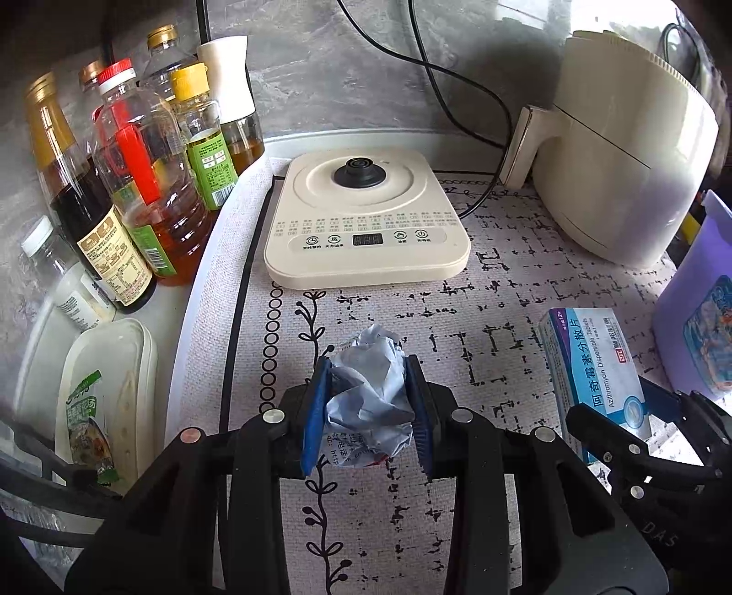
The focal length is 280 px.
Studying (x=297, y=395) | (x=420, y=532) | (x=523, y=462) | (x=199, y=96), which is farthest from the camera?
(x=199, y=96)

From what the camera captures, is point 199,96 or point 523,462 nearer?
point 523,462

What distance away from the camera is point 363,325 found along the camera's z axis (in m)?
0.206

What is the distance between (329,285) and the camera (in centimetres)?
20.8

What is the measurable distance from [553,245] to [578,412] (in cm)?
21.8

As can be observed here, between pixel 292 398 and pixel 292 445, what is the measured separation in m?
0.023

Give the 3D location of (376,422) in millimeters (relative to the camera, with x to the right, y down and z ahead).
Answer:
(4, 50, 101)

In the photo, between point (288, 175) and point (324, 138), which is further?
point (324, 138)

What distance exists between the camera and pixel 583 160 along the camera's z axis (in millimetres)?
205

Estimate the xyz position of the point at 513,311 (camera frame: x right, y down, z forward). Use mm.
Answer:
(122, 15, 210)

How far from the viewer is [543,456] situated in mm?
54

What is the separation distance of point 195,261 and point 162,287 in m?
0.054

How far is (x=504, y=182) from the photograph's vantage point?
292 mm

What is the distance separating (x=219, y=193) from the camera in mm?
253

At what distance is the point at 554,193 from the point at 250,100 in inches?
14.54

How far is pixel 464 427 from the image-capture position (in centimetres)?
7.1

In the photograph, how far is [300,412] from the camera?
0.082 m

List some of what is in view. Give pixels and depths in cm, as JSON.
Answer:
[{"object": "patterned mat", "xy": [481, 330], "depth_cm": 20.1}, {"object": "crumpled paper wad", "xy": [368, 398], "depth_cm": 9.9}]
